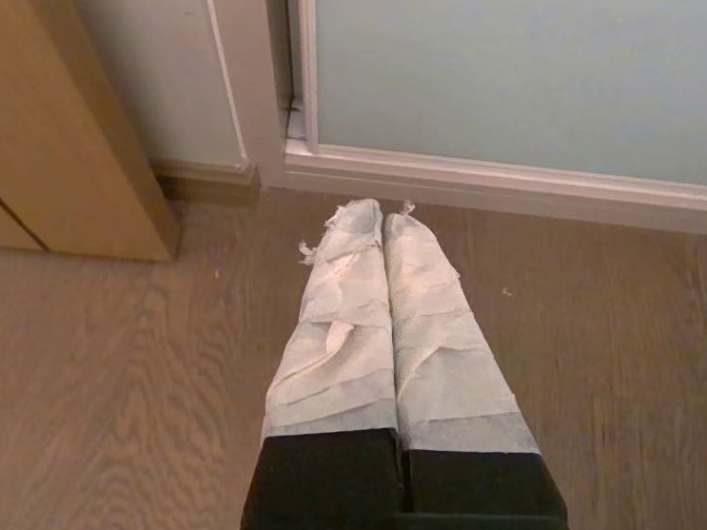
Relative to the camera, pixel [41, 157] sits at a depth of 51.5 cm.
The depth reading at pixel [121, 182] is 54.5 cm.
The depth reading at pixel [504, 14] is 51.5 cm.
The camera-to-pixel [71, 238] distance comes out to 66.5 cm.
